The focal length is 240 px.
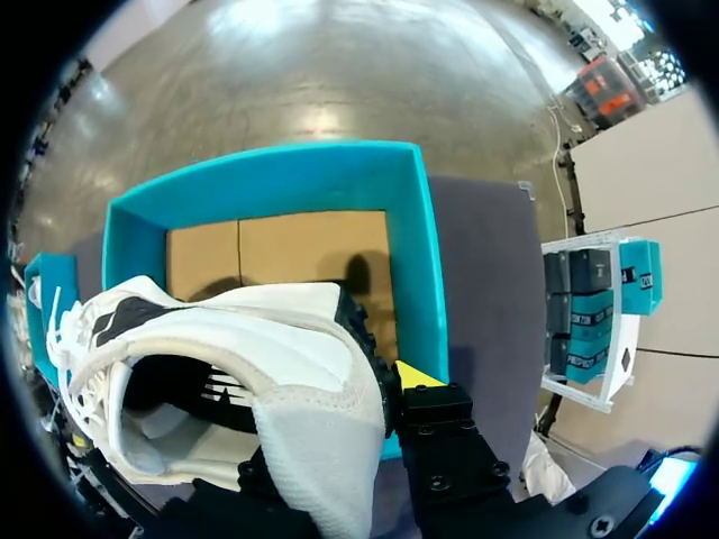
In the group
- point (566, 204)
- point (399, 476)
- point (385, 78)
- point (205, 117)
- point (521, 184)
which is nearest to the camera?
point (399, 476)

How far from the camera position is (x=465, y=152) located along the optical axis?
1261 mm

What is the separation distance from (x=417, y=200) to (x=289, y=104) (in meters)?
1.419

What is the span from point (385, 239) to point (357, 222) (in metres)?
0.045

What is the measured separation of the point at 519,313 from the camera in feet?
1.221

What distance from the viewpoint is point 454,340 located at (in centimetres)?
34.7

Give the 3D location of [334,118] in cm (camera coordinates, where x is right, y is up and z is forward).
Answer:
(-23.5, 90.5, 112.6)

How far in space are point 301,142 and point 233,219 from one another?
1.050m

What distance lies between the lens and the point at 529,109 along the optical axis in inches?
57.41

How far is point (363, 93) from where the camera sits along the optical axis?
1.168m

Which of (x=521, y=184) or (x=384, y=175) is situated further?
(x=521, y=184)

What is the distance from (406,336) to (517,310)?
0.776ft

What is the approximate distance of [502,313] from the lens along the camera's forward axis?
1.197 feet

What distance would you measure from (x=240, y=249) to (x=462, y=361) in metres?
0.375

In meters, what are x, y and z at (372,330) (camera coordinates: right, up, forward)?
(-0.004, -0.075, 0.319)

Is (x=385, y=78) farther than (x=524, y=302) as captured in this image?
Yes

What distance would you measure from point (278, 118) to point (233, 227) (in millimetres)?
1212

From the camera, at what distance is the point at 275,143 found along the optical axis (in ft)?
3.497

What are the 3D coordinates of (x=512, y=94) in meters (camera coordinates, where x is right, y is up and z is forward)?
(1.282, 1.691, 1.431)

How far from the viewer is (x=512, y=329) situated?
1.208 ft

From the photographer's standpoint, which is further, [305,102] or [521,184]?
[305,102]

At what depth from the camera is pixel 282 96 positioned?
42.54 inches

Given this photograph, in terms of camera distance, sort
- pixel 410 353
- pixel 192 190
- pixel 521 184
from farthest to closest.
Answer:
pixel 521 184 > pixel 410 353 > pixel 192 190
